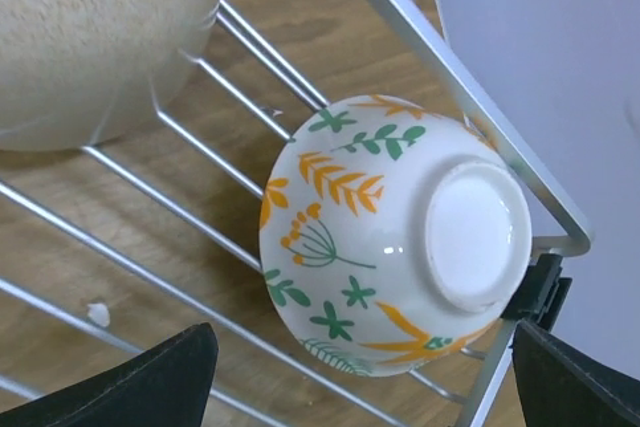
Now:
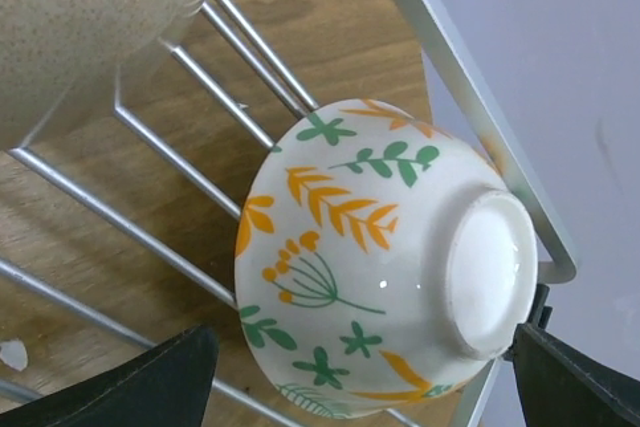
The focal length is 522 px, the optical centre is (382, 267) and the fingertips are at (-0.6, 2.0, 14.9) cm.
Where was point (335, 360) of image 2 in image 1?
[341, 312]
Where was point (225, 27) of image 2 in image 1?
[254, 48]
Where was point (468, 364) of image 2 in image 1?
[462, 317]
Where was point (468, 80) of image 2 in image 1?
[448, 69]
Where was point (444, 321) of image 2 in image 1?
[427, 274]
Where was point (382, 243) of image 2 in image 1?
[370, 208]
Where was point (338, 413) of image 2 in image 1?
[359, 369]
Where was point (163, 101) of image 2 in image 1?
[211, 112]
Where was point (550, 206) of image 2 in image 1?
[553, 180]
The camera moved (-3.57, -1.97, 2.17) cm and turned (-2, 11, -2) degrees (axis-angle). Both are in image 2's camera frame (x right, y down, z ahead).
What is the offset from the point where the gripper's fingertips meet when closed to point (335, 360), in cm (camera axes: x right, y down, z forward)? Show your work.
Same point in image 1: (341, 312)
Lens distortion: small
With the camera's turn undone = (341, 312) rotated by (2, -11, 2) degrees = (236, 292)
Shift in x = 236 − 335 = -99 px
Pixels from centre = 236 − 382 = -146 px
Depth = (focal length × move right − pixels from centre × move ahead) / shift = (522 × (-3.57) − (-146) × 2.17) / (-99) = (-1863.54 − (-316.82)) / (-99) = -1546.72 / (-99) = 15.6 cm
Right of the camera = (x − centre x) × depth / focal length = (335 − 382) × 15.6 / 522 = -1.4 cm
Down from the camera = (y − centre y) × depth / focal length = (360 − 267) × 15.6 / 522 = 2.8 cm
Offset = (right, down, depth) − fingertips = (-1.4, 2.8, 15.6) − (-0.6, 2.0, 14.9) = (-0.8, 0.8, 0.7) cm
Between the fingers? maybe
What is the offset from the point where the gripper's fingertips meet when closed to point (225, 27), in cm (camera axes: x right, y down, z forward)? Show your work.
Same point in image 1: (254, 48)
Lens distortion: small
With the camera's turn undone = (254, 48) rotated by (2, -11, 2) degrees = (147, 4)
Shift in x = 147 − 225 = -78 px
Pixels from centre = 147 − 382 = -235 px
Depth = (focal length × move right − pixels from centre × move ahead) / shift = (522 × (-3.57) − (-235) × 2.17) / (-78) = (-1863.54 − (-509.95)) / (-78) = -1353.59 / (-78) = 17.4 cm
Right of the camera = (x − centre x) × depth / focal length = (225 − 382) × 17.4 / 522 = -5.2 cm
Down from the camera = (y − centre y) × depth / focal length = (27 − 267) × 17.4 / 522 = -8.0 cm
Offset = (right, down, depth) − fingertips = (-5.2, -8.0, 17.4) − (-0.6, 2.0, 14.9) = (-4.6, -10.0, 2.5) cm
Between the fingers? no
